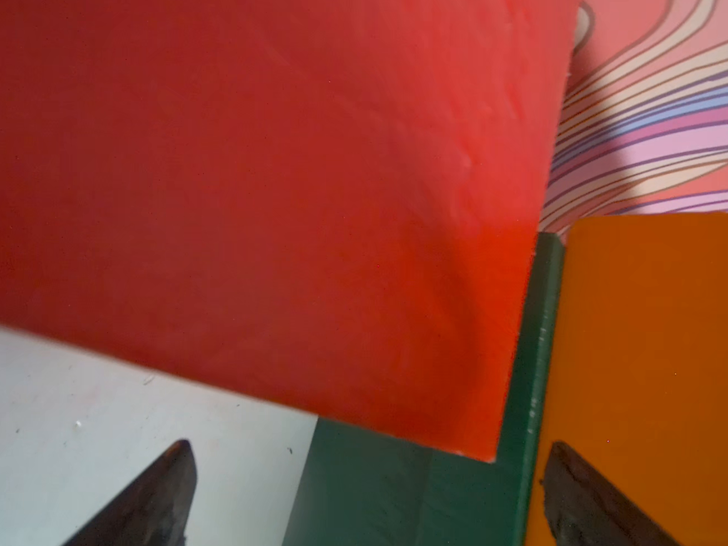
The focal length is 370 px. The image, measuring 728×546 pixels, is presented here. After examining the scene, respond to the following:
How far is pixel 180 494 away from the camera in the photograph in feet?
0.298

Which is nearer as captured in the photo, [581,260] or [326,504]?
[581,260]

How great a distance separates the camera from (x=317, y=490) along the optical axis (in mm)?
215

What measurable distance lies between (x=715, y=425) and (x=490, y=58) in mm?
135

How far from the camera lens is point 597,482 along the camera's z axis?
80 mm

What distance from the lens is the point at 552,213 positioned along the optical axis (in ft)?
1.560

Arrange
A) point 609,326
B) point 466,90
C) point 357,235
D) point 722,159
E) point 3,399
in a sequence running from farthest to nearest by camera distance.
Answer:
1. point 722,159
2. point 609,326
3. point 3,399
4. point 466,90
5. point 357,235

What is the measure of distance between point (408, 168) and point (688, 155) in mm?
403

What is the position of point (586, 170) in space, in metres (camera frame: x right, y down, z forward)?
(0.241, -0.105, 0.400)

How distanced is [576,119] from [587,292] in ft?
0.848

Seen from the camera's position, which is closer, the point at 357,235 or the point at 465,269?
the point at 357,235

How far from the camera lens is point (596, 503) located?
0.076 m

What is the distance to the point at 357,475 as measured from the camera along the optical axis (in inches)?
7.97

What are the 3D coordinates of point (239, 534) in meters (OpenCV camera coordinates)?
(-0.062, 0.121, 0.192)

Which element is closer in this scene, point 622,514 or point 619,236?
point 622,514

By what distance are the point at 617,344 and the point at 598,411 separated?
26 millimetres

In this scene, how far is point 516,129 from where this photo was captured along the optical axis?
0.125 meters

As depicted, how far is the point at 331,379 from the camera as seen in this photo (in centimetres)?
6.8

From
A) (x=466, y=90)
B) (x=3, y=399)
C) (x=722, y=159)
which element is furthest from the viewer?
(x=722, y=159)

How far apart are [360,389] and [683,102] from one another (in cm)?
38.6

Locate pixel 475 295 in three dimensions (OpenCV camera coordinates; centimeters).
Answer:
(3.2, 0.6, 10.7)

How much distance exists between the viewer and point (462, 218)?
10.0 cm

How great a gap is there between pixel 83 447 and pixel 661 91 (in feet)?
1.429
